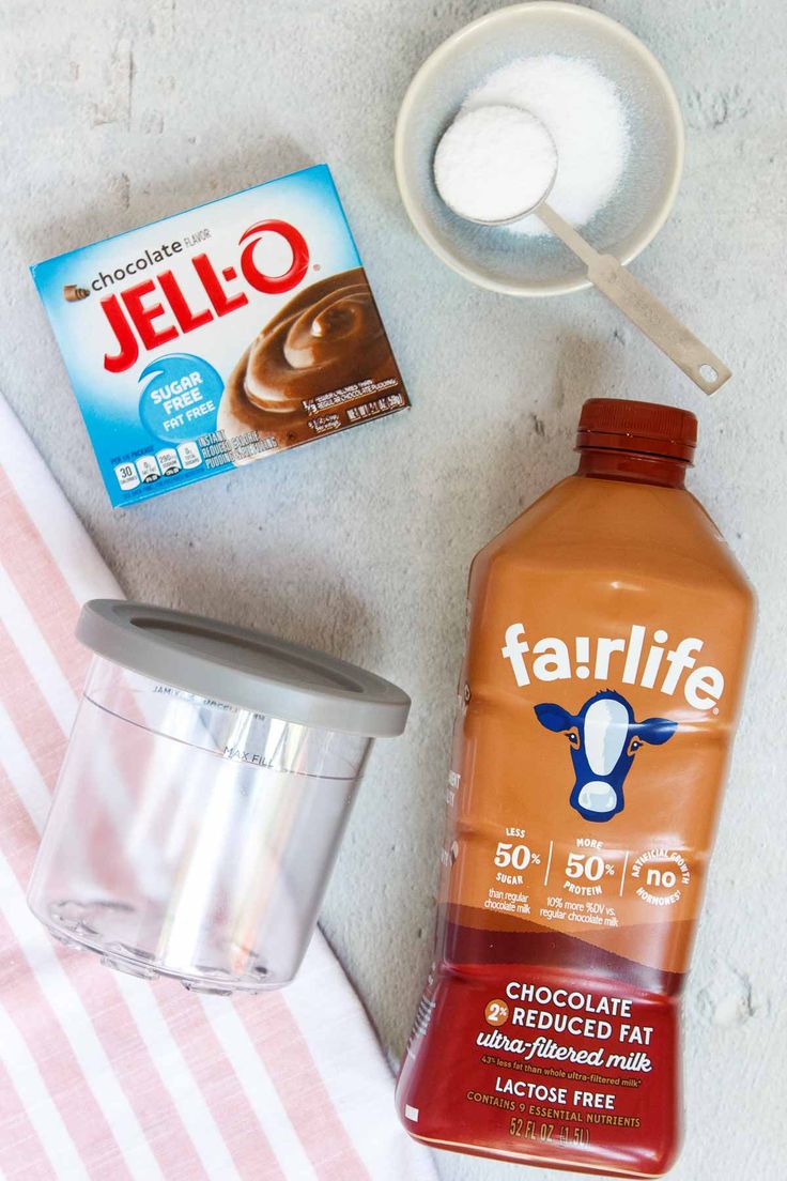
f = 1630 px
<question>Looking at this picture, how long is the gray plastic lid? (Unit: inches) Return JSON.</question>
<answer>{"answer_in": 3.8}</answer>
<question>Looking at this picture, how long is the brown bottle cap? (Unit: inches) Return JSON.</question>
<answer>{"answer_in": 1.4}</answer>
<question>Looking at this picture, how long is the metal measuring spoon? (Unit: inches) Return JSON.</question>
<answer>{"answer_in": 4.5}</answer>
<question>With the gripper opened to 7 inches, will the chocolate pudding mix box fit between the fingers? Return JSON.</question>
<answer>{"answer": true}</answer>
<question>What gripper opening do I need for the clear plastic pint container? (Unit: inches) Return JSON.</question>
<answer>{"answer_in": 4.2}</answer>
